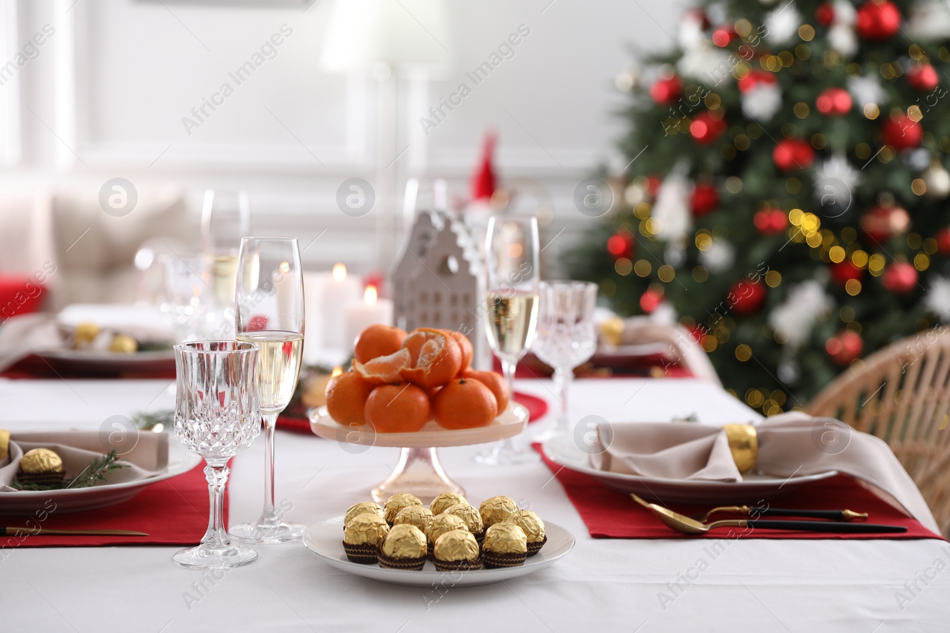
est. length of the white plate at pixel <678, 487> = 24 centimetres.
the white christmas ornament at pixel <799, 312> to the white plate at pixel <678, 487> straight line = 173 centimetres.
camera range to the white plate at pixel <678, 487> = 113 centimetres.
depth of the beige napkin at pixel <773, 457> = 120 centimetres.
length of the stemmed glass at pixel <276, 354> = 24 centimetres.
range to the white christmas ornament at pixel <799, 312> = 279 centimetres.
est. length of the white christmas ornament at pixel <799, 312> = 14 centimetres.
